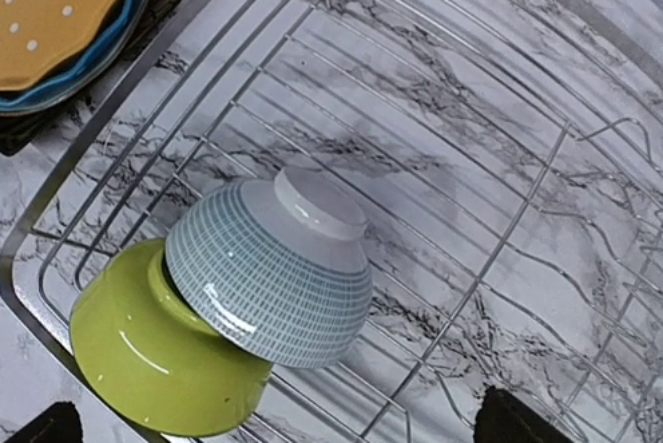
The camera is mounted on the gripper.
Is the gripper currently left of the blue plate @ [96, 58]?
no
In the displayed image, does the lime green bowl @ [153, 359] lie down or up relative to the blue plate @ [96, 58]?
down
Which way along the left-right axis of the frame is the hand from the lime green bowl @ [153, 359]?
right
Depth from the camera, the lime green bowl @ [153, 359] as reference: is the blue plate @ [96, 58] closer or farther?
farther
